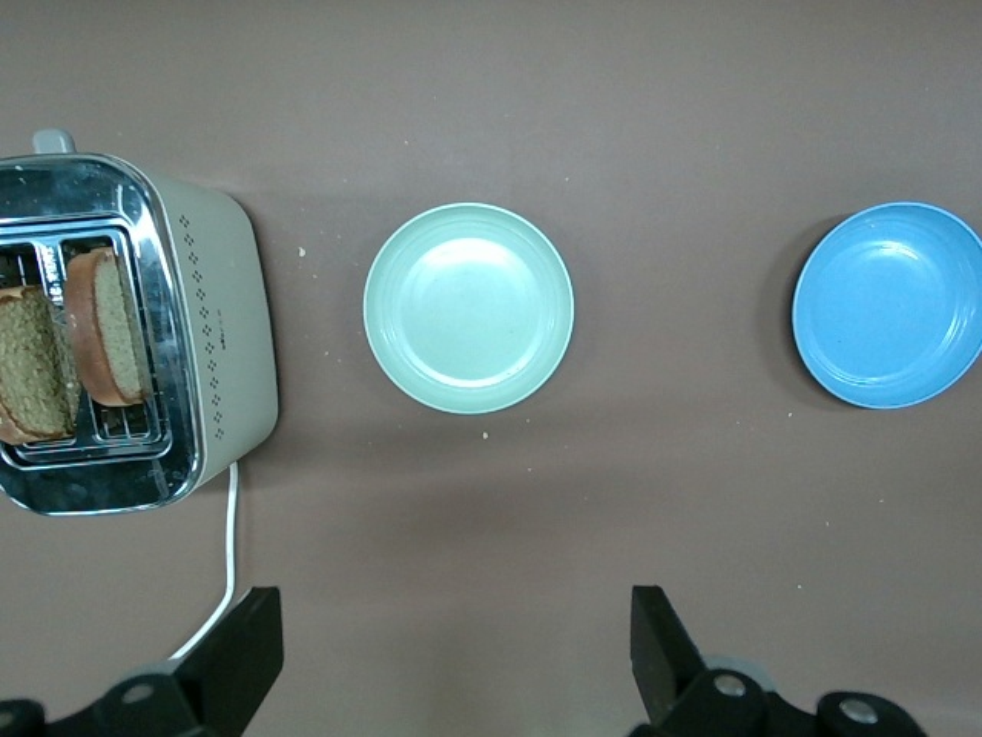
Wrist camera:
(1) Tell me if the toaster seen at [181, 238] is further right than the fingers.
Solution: No
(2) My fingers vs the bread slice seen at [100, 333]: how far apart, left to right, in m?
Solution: 0.238 metres left
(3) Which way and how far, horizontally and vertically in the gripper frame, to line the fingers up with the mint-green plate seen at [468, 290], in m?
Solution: 0.017 metres left / 0.107 metres up
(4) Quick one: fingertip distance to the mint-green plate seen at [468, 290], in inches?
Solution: 17.3 inches
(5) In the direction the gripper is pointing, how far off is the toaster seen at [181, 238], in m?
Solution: 0.270 metres
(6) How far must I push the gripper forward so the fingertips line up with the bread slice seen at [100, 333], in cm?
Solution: 21.2 centimetres
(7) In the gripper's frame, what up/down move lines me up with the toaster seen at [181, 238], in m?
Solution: 0.136 metres up
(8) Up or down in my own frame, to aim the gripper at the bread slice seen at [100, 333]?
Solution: Up
